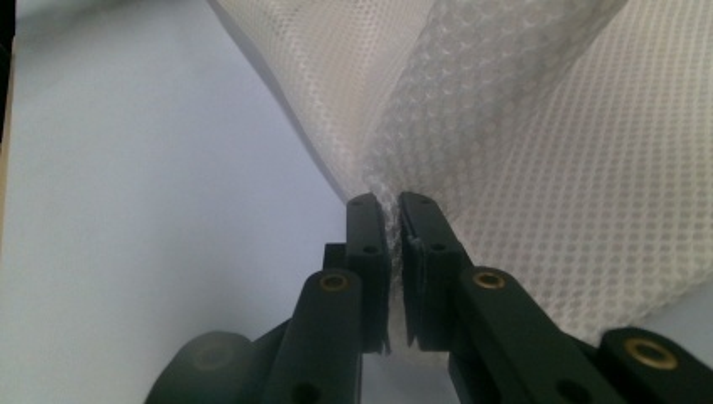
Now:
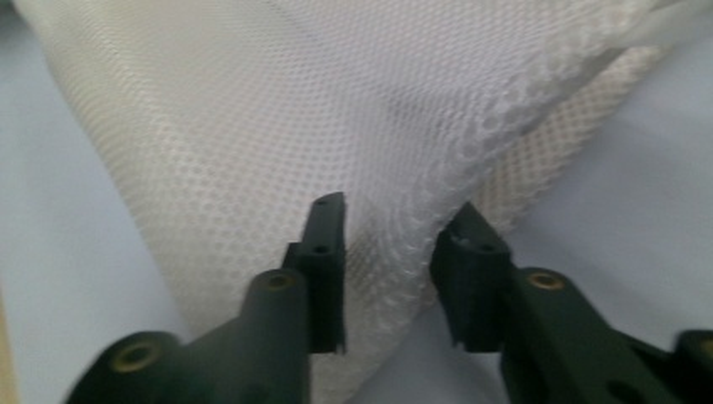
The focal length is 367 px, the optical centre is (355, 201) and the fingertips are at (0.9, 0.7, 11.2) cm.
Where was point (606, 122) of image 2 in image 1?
[702, 289]
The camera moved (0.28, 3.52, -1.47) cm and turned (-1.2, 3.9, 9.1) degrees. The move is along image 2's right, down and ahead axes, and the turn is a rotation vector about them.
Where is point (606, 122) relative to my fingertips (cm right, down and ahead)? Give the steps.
Same point in image 1: (702, 289)
Lens distortion: small
Without the rotation = (702, 289) rotated by (1.2, -3.9, -9.1) degrees = (665, 226)
Disparity in y = 226 − 122 = 104 px
Pixels from centre = 226 − 201 = 25 px
Depth = (focal length × move down − pixels from centre × move ahead) ÷ disparity = (367 × 3.52 − 25 × (-1.47)) ÷ 104 = (1291.84 − (-36.75)) ÷ 104 = 1328.59 ÷ 104 = 12.8 cm
Right of the camera = (x − centre x) × depth ÷ focal length = (606 − 355) × 12.8 ÷ 367 = 8.8 cm
Down from the camera = (y − centre y) × depth ÷ focal length = (122 − 201) × 12.8 ÷ 367 = -2.8 cm
From the fingertips = (right, down, depth) − fingertips = (8.8, -2.8, 12.8) − (0.9, 0.7, 11.2) = (7.9, -3.5, 1.6) cm
Between the fingers? no
